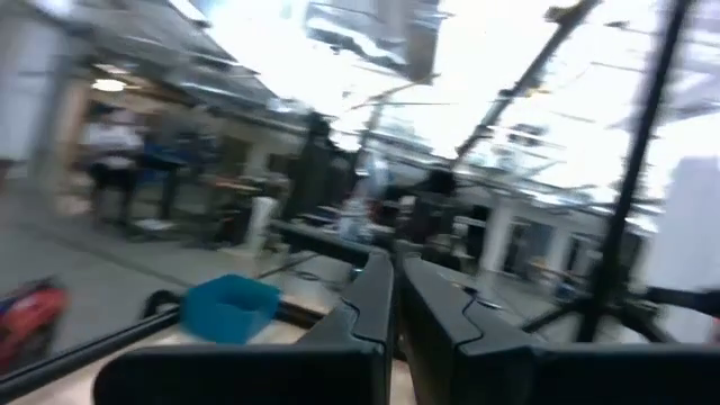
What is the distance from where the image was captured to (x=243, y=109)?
468.6 centimetres

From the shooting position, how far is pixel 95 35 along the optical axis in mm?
4348

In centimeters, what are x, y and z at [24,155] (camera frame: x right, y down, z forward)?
(-388.6, -57.7, 413.2)

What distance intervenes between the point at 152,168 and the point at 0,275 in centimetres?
223.3

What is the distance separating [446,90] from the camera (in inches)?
162.96

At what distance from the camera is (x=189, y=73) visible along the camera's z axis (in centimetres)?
453.9

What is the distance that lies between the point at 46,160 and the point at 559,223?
6048mm

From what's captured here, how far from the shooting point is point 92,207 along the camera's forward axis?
428.3cm

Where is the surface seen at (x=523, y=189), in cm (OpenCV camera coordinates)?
(186.0, -19.2, 420.8)

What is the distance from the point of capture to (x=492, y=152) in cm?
423.6

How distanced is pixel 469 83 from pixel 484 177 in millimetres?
1075

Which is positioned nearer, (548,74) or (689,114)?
(689,114)

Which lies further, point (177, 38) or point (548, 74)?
point (177, 38)

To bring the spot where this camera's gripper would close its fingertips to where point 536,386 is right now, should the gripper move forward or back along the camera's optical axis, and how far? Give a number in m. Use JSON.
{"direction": "back", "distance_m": 0.073}

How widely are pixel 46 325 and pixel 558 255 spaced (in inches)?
175.02

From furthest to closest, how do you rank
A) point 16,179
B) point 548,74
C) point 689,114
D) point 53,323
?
point 16,179 → point 548,74 → point 689,114 → point 53,323

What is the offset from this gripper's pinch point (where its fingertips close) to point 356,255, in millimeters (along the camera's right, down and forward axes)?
(-32, 137, 1035)

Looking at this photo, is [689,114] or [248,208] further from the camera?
[248,208]

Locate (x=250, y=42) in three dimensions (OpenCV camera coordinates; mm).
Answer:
(-1334, -1937, 4280)

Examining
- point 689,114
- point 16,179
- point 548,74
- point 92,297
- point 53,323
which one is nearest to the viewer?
point 53,323

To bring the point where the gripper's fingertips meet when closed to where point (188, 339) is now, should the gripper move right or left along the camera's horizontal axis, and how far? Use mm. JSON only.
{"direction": "left", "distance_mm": 290}

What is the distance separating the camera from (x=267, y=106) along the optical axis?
4709mm

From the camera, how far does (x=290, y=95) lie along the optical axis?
4.602 metres

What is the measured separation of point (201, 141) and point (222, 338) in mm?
4547

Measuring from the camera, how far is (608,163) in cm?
409.1

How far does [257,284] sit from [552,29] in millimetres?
3657

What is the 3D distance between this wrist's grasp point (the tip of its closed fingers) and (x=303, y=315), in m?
0.721
